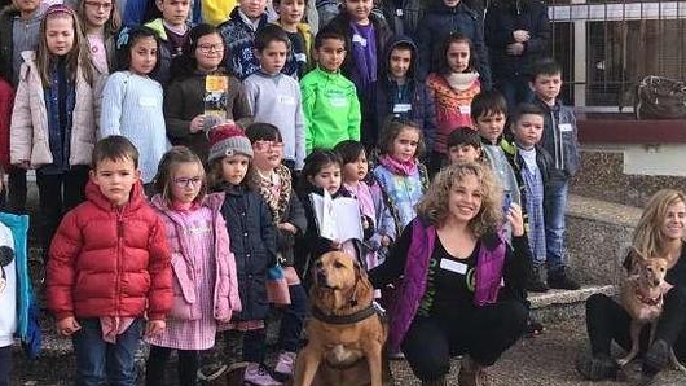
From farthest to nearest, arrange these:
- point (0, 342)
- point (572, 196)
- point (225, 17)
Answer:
1. point (572, 196)
2. point (225, 17)
3. point (0, 342)

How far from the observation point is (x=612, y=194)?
10518 mm

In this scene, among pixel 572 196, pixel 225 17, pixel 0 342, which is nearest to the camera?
pixel 0 342

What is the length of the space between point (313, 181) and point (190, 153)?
3.51ft

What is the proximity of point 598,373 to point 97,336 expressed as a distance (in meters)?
2.96

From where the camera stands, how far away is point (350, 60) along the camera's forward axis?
8379 millimetres

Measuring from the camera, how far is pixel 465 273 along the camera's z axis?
656 centimetres

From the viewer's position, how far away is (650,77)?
10.7 meters

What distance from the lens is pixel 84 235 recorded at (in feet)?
18.0

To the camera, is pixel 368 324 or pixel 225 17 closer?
pixel 368 324

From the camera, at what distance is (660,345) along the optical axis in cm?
717

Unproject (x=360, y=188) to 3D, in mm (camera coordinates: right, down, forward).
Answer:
(95, -25, 7214)

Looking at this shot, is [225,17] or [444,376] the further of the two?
[225,17]

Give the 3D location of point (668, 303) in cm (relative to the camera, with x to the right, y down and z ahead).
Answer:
(179, 61, 734)

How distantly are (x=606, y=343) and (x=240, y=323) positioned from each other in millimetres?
2186

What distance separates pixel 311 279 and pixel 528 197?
96.2 inches

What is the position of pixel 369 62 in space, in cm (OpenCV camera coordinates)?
(17, -83, 849)

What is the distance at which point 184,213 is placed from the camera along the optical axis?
601 cm

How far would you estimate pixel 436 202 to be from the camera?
6.57 meters

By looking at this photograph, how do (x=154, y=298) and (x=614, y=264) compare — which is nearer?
(x=154, y=298)

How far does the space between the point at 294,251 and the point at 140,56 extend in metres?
1.31

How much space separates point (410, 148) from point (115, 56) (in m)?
1.74

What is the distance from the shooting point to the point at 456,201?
6488 millimetres
